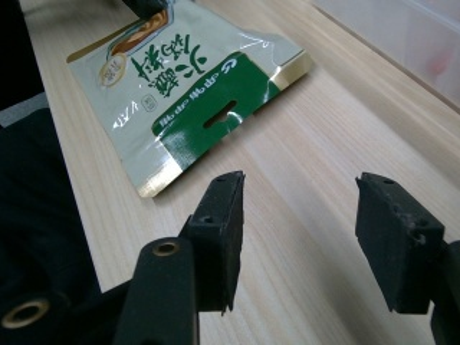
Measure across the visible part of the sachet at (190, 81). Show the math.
Real size ≈ 13.7 cm
Endpoints: (104, 129), (275, 35)
Size in pixels = √((275 - 104)² + (129 - 35)²) = 195 px
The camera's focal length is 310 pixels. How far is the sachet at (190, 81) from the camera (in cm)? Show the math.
Distance from the camera = focal length × real size / size in pixels = 310 × 13.7 / 195 = 21.8 cm
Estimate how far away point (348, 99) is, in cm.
18.0
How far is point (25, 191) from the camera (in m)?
0.29
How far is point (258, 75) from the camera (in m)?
0.19
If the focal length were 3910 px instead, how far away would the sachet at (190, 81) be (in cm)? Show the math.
Distance from the camera = focal length × real size / size in pixels = 3910 × 13.7 / 195 = 274.7 cm
